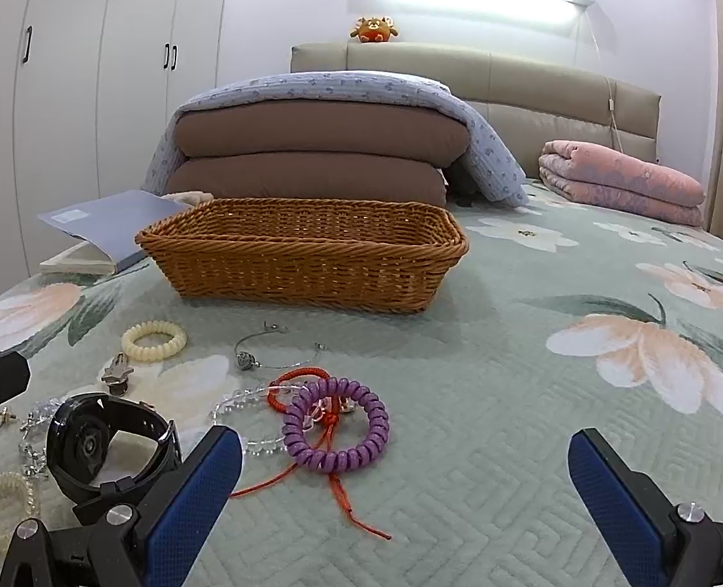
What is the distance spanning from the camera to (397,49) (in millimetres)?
1591

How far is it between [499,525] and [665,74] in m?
2.489

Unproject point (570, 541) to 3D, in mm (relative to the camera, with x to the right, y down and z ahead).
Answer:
(86, 105, 123)

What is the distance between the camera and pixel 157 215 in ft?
1.814

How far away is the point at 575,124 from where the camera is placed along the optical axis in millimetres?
1561

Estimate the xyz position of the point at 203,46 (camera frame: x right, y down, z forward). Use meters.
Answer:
(-0.895, -1.335, 1.696)

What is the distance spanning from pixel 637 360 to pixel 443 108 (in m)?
0.639

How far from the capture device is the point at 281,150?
2.508 ft

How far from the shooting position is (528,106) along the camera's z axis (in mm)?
1581

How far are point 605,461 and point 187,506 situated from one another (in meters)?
0.100

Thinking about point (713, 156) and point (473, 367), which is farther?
point (713, 156)

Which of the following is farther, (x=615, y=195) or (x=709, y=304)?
(x=615, y=195)

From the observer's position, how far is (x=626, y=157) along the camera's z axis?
1104 mm

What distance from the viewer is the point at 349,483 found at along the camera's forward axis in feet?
0.532

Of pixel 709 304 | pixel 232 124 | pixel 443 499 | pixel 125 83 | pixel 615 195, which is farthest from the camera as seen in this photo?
pixel 125 83

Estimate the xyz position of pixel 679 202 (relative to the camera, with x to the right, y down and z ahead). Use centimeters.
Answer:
(115.4, -36.4, 106.8)

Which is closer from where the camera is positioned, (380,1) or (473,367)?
(473,367)

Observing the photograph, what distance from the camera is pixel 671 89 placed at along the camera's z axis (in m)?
1.468

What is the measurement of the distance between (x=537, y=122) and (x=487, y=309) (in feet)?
5.404

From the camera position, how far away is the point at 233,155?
2.546 feet

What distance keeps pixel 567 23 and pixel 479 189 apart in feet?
5.274

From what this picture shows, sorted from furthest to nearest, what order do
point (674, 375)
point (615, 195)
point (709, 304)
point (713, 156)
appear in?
point (713, 156) > point (615, 195) > point (709, 304) > point (674, 375)

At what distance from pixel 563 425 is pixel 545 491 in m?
0.054
